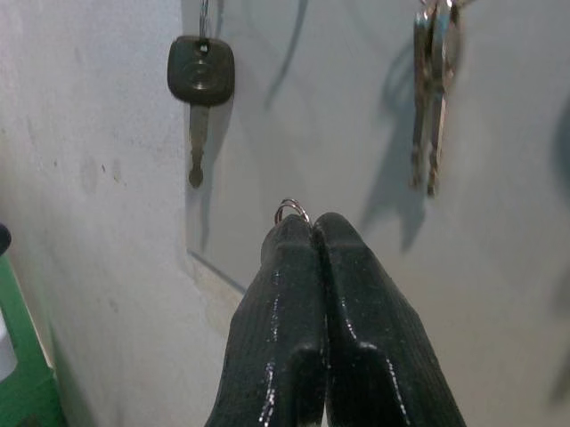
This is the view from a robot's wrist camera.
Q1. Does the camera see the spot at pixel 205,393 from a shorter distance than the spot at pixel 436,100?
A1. no

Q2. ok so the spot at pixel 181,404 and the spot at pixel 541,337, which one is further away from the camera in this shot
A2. the spot at pixel 181,404

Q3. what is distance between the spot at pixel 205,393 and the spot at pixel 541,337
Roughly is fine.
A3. approximately 28cm

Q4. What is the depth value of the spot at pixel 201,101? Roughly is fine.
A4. approximately 19cm

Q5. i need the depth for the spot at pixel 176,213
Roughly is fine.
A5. approximately 28cm

